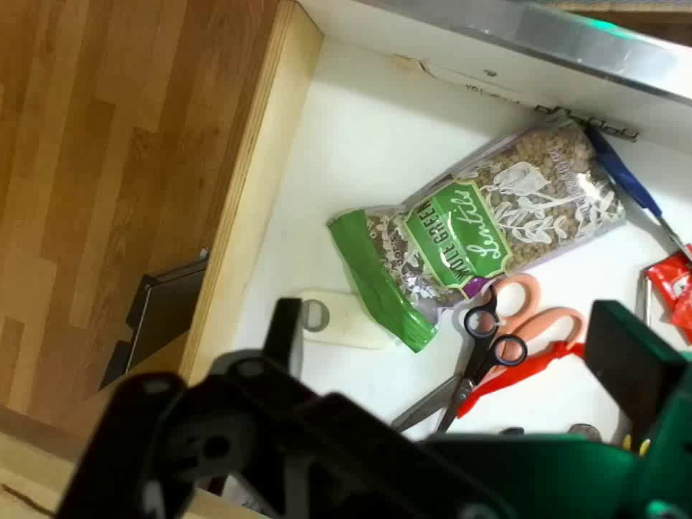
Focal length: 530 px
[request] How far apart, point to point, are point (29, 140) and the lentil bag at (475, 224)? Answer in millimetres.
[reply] 1360 millimetres
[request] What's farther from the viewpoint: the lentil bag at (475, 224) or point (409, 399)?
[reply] point (409, 399)
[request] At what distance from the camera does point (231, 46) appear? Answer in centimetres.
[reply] 124.1 centimetres
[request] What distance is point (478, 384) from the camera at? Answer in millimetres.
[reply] 467 millimetres
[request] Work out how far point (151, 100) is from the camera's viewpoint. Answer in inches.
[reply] 51.0 inches
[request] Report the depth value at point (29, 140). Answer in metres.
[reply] 1.367 metres
